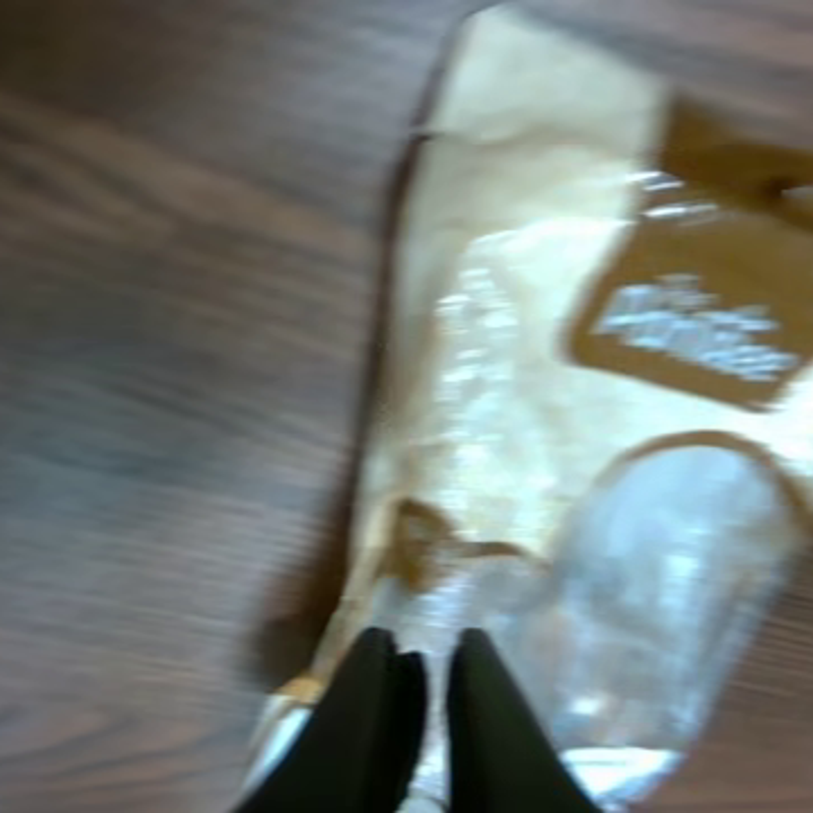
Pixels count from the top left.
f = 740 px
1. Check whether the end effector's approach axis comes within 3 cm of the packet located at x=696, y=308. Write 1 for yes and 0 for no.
0
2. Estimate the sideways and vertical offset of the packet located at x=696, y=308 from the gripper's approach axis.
right by 6.4 cm, up by 2.1 cm
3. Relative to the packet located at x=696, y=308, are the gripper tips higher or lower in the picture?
lower
